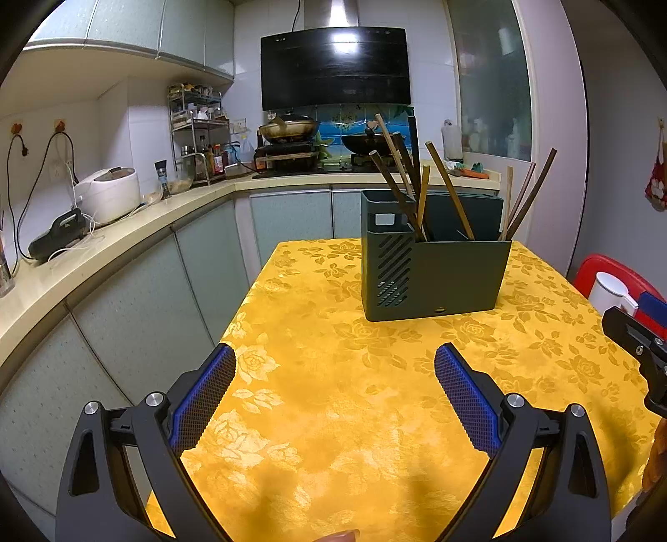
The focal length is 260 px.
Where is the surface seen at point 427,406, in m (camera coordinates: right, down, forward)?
(0.094, 0.128, 0.219)

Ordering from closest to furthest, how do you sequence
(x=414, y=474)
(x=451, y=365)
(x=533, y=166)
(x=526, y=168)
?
(x=451, y=365)
(x=414, y=474)
(x=533, y=166)
(x=526, y=168)

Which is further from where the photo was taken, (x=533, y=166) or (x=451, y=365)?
(x=533, y=166)

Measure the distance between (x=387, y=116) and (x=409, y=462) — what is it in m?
1.61

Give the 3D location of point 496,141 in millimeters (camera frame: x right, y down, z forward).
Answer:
(757, -625, 892)

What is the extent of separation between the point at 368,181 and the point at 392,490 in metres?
1.02

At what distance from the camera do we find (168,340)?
63.9cm

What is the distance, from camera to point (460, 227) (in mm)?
325

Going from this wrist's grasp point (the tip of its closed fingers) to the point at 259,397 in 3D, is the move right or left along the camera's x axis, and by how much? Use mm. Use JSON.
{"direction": "left", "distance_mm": 77}

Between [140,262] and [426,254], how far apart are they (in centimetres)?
65.8

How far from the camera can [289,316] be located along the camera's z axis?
36.6cm

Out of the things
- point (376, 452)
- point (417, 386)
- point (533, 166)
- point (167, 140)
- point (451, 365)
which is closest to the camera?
point (451, 365)

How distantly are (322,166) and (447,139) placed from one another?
2.550 ft

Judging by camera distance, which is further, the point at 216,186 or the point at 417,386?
the point at 216,186

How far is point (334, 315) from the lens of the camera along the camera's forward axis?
1.191ft

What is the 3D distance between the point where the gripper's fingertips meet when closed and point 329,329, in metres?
0.21

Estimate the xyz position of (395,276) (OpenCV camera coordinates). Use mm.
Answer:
(77, -1, 312)

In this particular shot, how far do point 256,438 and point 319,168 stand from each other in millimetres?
1175

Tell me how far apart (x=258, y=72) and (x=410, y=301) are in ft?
5.50

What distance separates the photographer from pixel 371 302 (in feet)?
1.09

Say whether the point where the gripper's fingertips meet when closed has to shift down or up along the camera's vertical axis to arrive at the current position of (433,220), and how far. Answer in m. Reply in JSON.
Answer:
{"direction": "up", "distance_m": 0.110}

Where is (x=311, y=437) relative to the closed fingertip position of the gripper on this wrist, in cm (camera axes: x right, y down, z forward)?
(-1.9, 11.0, 7.0)

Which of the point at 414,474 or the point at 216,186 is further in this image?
the point at 216,186

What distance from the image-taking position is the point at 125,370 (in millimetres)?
446

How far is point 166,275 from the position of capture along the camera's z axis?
64.3cm

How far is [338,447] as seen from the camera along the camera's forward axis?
0.19 metres

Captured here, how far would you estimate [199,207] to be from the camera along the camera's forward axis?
814 mm
